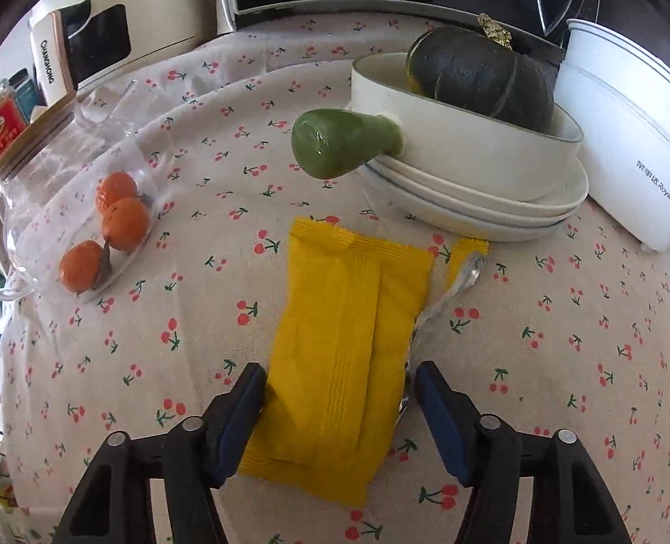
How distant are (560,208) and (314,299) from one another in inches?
5.18

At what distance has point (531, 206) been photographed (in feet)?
0.354

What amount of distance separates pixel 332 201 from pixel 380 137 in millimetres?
71

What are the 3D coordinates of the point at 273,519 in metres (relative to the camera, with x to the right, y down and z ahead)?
(-0.026, 0.098, 0.079)

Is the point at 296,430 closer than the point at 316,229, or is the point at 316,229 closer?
the point at 296,430

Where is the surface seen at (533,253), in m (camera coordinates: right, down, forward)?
(0.124, -0.014, 0.146)

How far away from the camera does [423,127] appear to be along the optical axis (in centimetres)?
10.9

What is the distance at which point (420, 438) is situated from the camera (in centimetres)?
9.9

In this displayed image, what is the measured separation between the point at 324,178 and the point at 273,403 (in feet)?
0.305

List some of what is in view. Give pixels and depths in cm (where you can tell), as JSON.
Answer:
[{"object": "yellow snack wrapper", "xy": [344, 340], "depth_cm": 11.2}, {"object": "dark squash", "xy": [484, 75], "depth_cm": 10.5}, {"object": "tablecloth", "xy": [569, 340], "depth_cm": 11.2}, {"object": "white electric pot", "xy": [634, 156]}]

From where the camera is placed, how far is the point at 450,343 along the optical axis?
0.397 ft

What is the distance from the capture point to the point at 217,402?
0.272ft

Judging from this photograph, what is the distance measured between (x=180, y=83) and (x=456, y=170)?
0.253 m

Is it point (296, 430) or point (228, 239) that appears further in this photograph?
point (228, 239)

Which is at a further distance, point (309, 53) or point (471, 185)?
point (309, 53)

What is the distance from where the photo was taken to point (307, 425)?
0.312 ft

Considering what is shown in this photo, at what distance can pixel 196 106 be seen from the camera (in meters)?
0.200

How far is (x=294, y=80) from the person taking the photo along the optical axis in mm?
221
